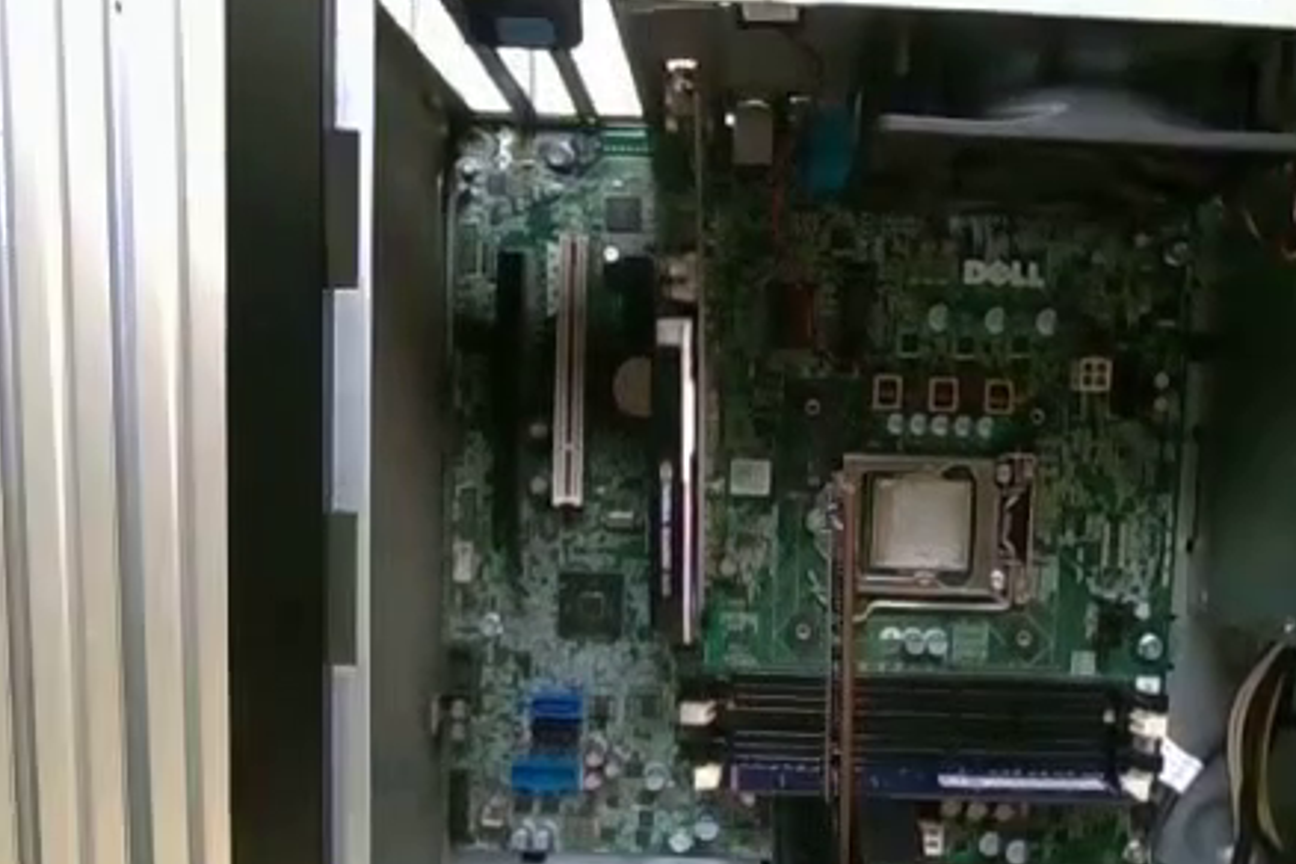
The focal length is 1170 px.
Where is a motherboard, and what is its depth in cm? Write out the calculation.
Position in the image: (957, 380)
Edge pixels: (447, 490), (1175, 508)
Size in pixels = √((1175 − 447)² + (508 − 490)²) = 728 px
Real size ≈ 24.5 cm
Depth = focal length × real size ÷ size in pixels = 1170 × 24.5 ÷ 728 = 39.4 cm
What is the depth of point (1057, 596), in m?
0.40
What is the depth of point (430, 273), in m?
0.37
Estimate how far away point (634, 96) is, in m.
0.35
